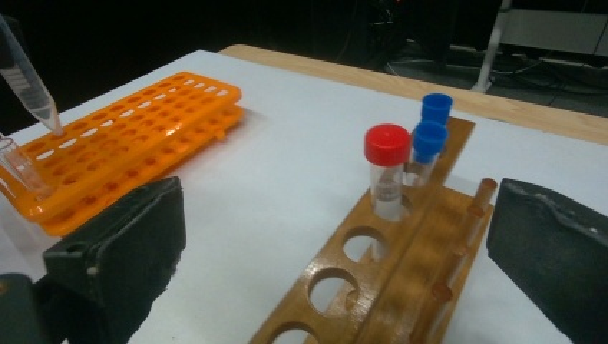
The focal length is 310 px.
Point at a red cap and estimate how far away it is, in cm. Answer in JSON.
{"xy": [387, 136], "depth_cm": 14.3}
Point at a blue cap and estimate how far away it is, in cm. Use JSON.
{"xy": [438, 102], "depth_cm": 17.5}
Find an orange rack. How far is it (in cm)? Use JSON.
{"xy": [119, 146], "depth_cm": 30.8}
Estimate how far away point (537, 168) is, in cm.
30.1
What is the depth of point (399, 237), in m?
0.157
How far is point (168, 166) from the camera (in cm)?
33.3
